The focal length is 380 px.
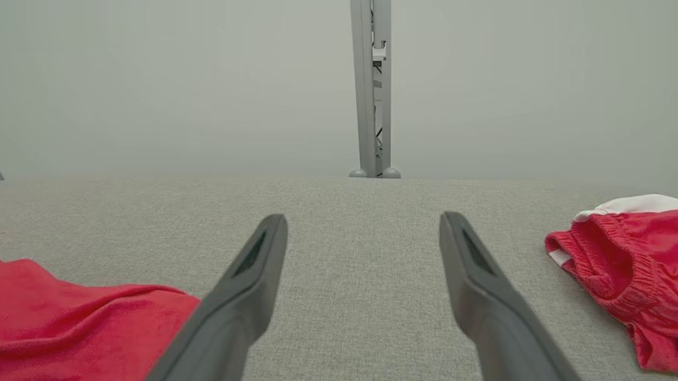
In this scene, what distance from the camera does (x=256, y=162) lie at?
868 millimetres

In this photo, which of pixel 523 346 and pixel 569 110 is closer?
pixel 523 346

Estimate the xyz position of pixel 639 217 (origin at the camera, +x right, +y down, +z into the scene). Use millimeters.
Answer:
(255, 23, 306)

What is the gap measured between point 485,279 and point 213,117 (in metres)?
0.830

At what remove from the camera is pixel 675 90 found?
0.641m

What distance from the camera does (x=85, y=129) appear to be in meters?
0.903

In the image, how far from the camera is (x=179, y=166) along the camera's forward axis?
0.909 meters

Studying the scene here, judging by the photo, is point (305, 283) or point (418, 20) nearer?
point (305, 283)

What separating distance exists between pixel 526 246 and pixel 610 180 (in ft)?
1.784

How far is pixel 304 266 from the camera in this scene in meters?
0.348

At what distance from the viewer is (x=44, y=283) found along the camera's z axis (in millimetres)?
271

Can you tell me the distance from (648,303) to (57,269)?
0.497 metres

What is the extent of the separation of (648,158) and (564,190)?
1.337 feet

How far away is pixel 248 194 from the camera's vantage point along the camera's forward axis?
0.492 m

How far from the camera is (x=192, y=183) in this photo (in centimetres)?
54.4

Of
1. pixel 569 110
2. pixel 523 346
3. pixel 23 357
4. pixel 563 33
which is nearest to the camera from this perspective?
pixel 523 346

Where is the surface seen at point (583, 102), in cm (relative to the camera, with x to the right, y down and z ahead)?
(45.7, -16.6, 68.5)

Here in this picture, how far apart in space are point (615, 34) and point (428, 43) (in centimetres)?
31.9

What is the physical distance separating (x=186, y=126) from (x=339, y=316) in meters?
0.697

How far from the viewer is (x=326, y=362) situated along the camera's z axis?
10.32 inches

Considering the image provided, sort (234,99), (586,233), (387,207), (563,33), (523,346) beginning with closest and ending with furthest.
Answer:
(523,346) → (586,233) → (387,207) → (563,33) → (234,99)

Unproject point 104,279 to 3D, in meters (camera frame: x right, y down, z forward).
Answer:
(-0.215, 0.081, 0.355)

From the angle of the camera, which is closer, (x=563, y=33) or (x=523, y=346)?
(x=523, y=346)
